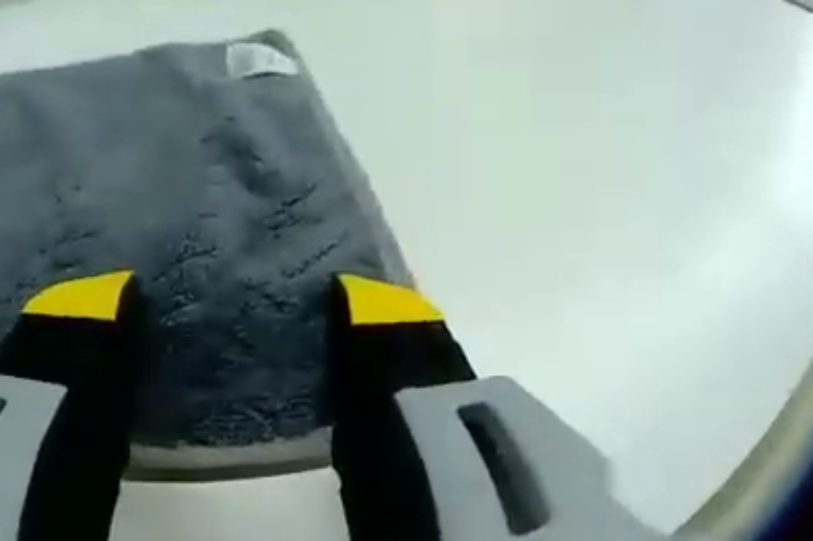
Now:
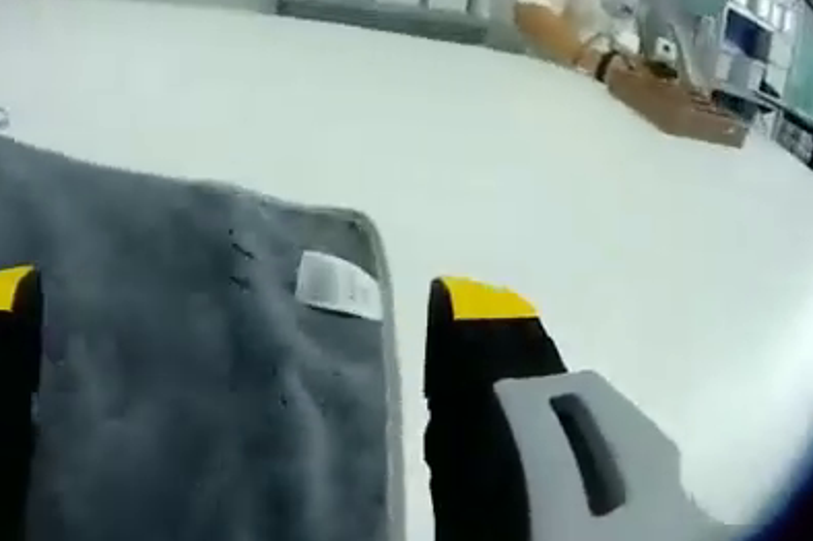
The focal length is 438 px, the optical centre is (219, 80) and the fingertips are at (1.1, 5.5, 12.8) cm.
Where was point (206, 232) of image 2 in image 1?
[156, 70]
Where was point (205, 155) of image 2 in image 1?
[144, 42]
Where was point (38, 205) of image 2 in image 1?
[20, 91]
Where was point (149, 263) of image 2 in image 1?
[118, 96]
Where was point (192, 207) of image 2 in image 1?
[142, 64]
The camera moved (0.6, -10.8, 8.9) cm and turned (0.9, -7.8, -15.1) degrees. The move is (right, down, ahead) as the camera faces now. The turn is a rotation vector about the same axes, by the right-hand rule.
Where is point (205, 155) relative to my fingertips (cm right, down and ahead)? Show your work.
In image 1: (144, 42)
Lens distortion: small
With the camera's turn undone = (144, 42) rotated by (-0.9, 7.8, 15.1) degrees = (215, 39)
Shift in y = 39 - 155 = -116 px
Pixels from centre = 39 - 80 = -41 px
Depth = (focal length * move down - pixels from centre * move ahead) / shift = (438 * (-10.8) - (-41) * 8.9) / (-116) = (-4730.4 - (-364.9)) / (-116) = -4365.5 / (-116) = 37.6 cm
Right of the camera: about -1.2 cm
Down from the camera: about 6.6 cm
From the fingertips = (right, down, depth) - fingertips = (-1.2, 6.6, 37.6) - (1.1, 5.5, 12.8) = (-2.3, 1.1, 24.8) cm
Would closing now pinch that exact spot? no
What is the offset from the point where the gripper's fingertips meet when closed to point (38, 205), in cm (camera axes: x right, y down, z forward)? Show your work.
In image 1: (20, 91)
Lens distortion: too large to triangulate
Estimated depth: about 27.3 cm
Right of the camera: about -12.4 cm
Down from the camera: about 8.6 cm
From the fingertips = (right, down, depth) - fingertips = (-12.4, 8.6, 27.3) - (1.1, 5.5, 12.8) = (-13.5, 3.1, 14.5) cm
Would closing now pinch that exact spot? no
